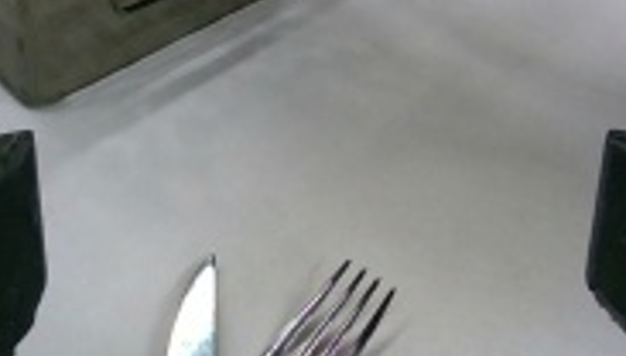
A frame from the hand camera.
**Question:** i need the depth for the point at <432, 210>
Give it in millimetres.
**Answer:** It's about 284 mm away.

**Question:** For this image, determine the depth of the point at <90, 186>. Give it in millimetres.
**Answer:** 250 mm, roughly.

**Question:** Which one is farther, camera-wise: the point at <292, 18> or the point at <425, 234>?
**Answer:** The point at <292, 18> is the more distant one.

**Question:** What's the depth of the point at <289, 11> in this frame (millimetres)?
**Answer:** 345 mm or so.

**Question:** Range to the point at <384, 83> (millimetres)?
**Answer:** Depth: 328 mm.

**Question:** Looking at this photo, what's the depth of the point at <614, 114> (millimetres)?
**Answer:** That's 353 mm.

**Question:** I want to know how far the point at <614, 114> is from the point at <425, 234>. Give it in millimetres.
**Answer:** Roughly 135 mm.

